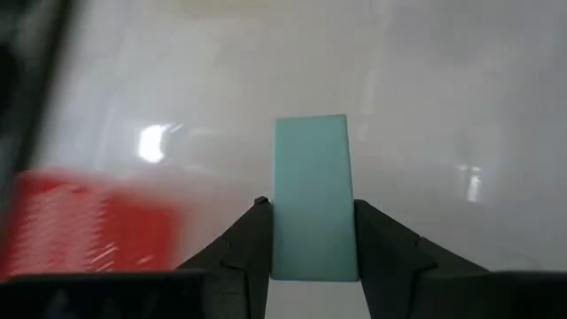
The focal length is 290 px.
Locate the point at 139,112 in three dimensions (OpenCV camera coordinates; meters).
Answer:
(-0.133, -0.045, 0.259)

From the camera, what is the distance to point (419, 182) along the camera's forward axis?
165 millimetres

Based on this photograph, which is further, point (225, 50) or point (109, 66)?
point (109, 66)

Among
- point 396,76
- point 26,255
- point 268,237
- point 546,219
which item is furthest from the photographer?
point 26,255

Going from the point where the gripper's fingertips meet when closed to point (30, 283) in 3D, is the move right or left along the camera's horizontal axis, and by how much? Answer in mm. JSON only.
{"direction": "left", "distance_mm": 41}

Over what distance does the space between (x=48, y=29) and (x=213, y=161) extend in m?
0.291

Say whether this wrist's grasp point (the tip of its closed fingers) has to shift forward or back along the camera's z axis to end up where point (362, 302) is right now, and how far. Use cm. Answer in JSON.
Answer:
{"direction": "forward", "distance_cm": 5.7}

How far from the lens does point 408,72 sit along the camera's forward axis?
0.580 feet

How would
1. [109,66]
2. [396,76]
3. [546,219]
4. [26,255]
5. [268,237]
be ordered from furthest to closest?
[109,66] > [26,255] > [396,76] > [546,219] > [268,237]

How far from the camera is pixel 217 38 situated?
238mm

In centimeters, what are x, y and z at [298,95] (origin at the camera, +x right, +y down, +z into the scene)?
(0.8, -4.7, 20.3)

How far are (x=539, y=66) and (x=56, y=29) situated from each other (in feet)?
1.496

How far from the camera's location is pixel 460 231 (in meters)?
0.154

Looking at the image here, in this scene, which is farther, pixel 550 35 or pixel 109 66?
pixel 109 66

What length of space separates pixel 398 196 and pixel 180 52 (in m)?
0.215

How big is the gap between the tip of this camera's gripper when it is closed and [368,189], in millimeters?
77

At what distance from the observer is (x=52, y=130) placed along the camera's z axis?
0.304 meters

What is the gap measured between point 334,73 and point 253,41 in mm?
74

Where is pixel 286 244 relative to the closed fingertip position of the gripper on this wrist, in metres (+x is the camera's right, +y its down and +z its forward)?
(-0.010, 0.007, -0.018)

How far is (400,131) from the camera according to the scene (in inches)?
6.83

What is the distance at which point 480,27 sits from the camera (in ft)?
0.543

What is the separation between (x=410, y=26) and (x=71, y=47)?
0.348 metres

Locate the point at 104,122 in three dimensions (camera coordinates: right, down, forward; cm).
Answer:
(-17.5, -3.8, 27.5)

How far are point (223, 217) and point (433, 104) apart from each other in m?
0.158

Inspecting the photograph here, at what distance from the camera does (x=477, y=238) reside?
150mm

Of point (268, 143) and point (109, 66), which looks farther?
point (109, 66)

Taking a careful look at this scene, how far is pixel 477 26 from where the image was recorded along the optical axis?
16.6 cm
